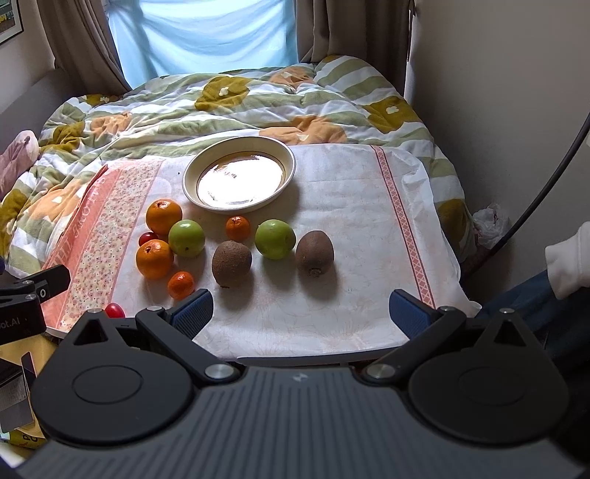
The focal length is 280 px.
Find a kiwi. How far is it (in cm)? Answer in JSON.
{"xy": [231, 262], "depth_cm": 34.0}
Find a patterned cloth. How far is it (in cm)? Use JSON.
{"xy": [369, 221], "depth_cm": 42.2}
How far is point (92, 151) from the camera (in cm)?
93.8
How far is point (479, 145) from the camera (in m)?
0.830
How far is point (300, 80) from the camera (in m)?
1.173
